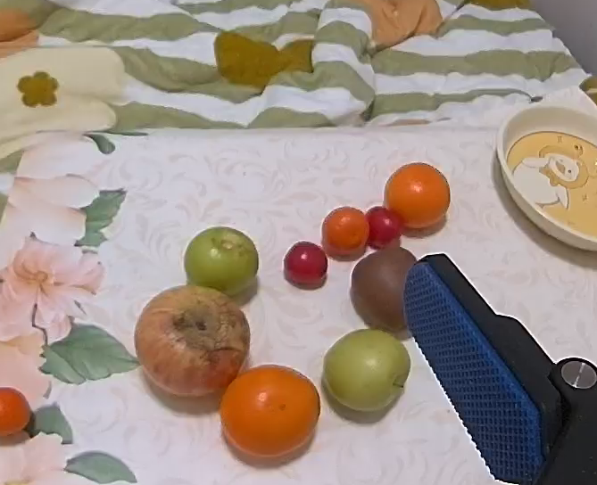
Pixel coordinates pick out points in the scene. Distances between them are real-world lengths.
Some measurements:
distance the spot at pixel (416, 184) and the spot at pixel (66, 65)
Answer:
63.0 cm
distance the spot at pixel (519, 177) and the spot at pixel (586, 28)
Answer:
93.2 cm
distance the spot at pixel (480, 162) and the spot at pixel (32, 253)
Answer:
42.6 cm
camera-to-spot at pixel (66, 65) minus camera-to-spot at pixel (480, 162)?
Answer:
25.9 cm
is the spot at pixel (519, 177) closer than 20 cm to the camera
Answer yes or no.
Answer:
No
What's the z-distance of the spot at pixel (586, 28) from the camera?
Answer:
116.8 cm
Looking at this photo, what's the depth of the spot at pixel (445, 397)?
Answer:
37.4 cm
